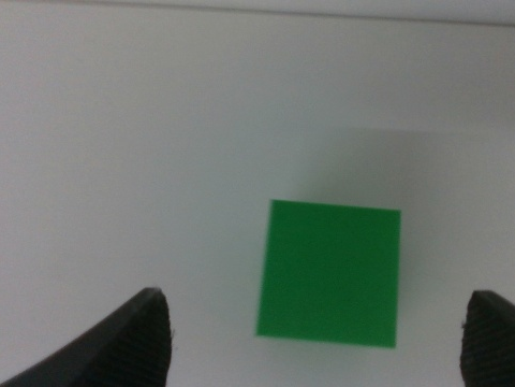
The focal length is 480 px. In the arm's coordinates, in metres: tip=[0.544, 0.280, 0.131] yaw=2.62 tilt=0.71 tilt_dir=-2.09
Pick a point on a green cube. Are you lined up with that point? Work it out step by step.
Green cube: pixel (330, 273)
Going straight down, the gripper lands at: (307, 342)
Error right in the picture: about 0.009 m
Error up in the picture: about 0.025 m
Picture right, in the arm's axes = (cos(yaw), sin(yaw)) = (cos(2.62), sin(2.62)) = (-0.867, 0.498)
Picture up, in the arm's axes = (-sin(yaw), cos(yaw)) = (-0.498, -0.867)
Move = error right * picture right + error up * picture up = 0.009 * (-0.867, 0.498) + 0.025 * (-0.498, -0.867) = (-0.020, -0.017) m
Target = tip + move = (0.544, 0.280) + (-0.020, -0.017) = (0.524, 0.263) m
Length of the move = sqrt((-0.020)^2 + (-0.017)^2) = 0.026 m
Lined up (within 0.02 m)? 0.026 >= 0.02, so no
